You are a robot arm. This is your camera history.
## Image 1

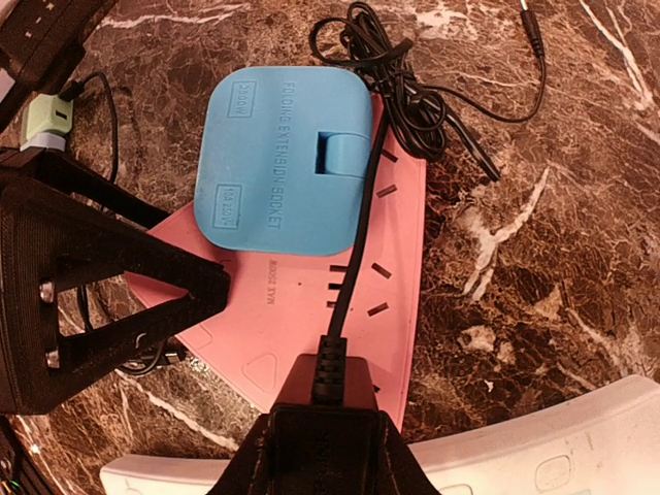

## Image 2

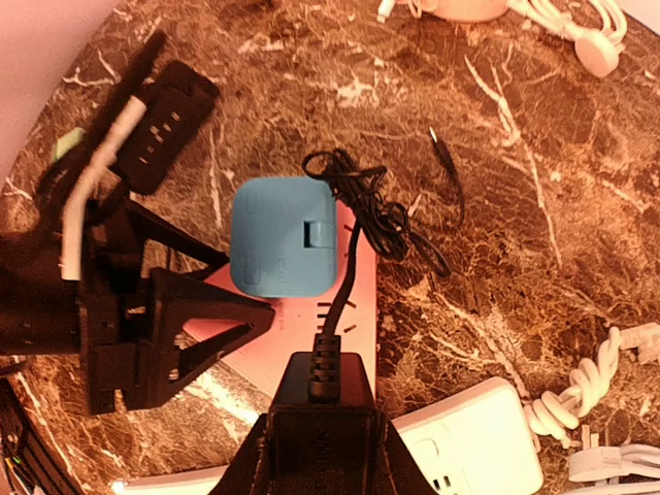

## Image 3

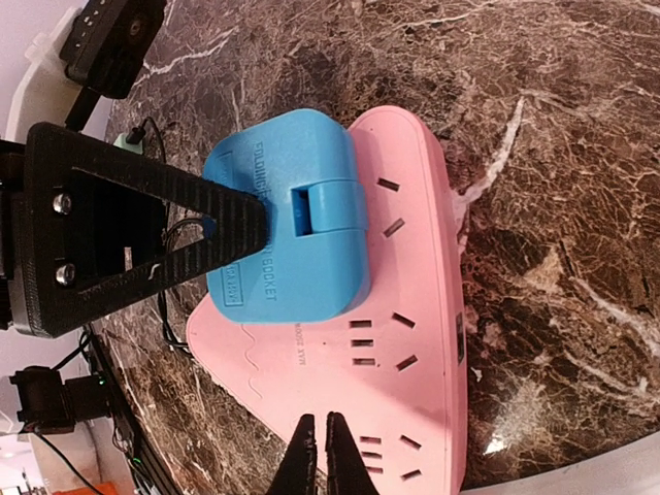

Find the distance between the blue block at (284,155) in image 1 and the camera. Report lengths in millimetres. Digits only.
108
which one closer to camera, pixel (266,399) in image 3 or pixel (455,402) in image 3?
pixel (455,402) in image 3
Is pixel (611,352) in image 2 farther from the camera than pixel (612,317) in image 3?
Yep
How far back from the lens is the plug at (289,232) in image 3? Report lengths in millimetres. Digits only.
103
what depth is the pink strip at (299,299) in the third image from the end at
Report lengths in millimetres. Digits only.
119
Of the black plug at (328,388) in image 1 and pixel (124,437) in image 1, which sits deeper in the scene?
pixel (124,437) in image 1
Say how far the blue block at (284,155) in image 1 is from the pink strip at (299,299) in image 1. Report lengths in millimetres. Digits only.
48
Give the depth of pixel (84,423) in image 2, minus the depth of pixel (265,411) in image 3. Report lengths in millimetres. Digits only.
128
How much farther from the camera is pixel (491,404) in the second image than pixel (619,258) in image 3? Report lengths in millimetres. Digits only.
81
